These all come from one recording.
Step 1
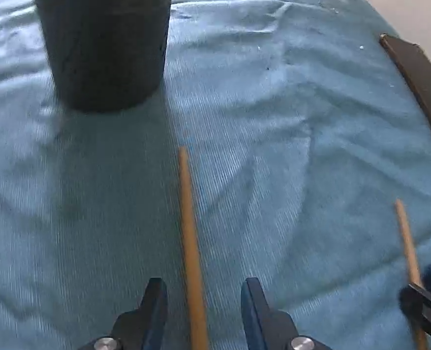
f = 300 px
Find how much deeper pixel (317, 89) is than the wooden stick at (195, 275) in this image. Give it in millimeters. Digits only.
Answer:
90
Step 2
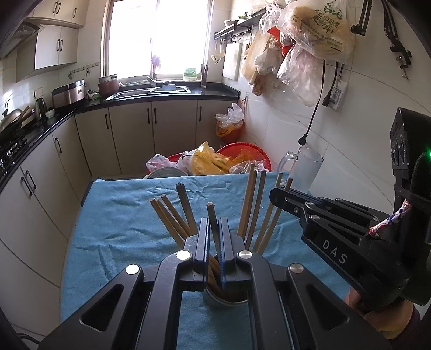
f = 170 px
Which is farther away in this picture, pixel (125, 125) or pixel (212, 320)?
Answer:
pixel (125, 125)
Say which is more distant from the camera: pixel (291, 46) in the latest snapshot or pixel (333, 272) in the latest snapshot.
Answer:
pixel (291, 46) in the latest snapshot
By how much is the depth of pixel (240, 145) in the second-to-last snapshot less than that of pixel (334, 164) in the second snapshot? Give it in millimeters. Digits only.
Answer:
314
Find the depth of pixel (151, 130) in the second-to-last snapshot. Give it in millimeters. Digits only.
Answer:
175
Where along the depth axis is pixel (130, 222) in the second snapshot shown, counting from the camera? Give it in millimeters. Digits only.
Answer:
343
